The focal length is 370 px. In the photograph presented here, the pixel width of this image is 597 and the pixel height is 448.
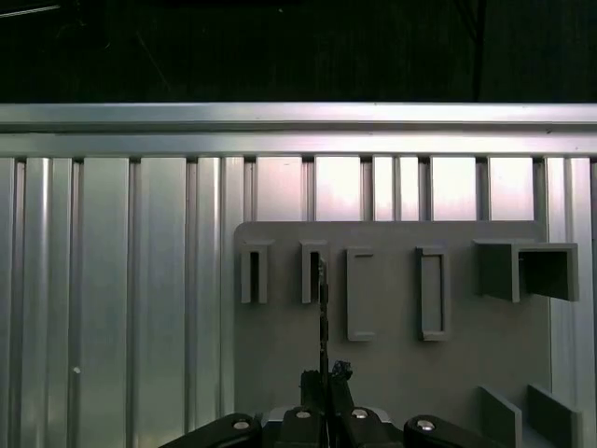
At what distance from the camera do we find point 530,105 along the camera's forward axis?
25.2 centimetres

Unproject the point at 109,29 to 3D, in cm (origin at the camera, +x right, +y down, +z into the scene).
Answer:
(-54.2, -56.9, 104.6)

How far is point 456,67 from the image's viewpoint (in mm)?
1047

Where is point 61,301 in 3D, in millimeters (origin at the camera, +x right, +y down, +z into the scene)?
(-160, 50, 246)

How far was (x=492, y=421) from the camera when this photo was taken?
22.5cm

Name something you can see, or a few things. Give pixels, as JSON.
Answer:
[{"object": "slotted block", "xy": [313, 273]}]

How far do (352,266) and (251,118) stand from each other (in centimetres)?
12.0

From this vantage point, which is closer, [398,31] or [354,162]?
[354,162]

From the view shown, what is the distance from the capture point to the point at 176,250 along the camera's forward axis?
248 mm

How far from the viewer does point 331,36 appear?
1.054 meters

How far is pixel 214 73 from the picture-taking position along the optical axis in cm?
104.6

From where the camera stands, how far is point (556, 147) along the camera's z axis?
25.2cm

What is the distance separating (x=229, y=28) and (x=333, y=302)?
1.046 metres

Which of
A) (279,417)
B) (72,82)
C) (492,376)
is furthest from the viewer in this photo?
(72,82)

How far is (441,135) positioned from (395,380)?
0.547 ft

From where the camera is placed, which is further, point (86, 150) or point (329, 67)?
point (329, 67)

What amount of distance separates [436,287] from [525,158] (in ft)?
0.368

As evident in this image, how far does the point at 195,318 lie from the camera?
0.247 meters
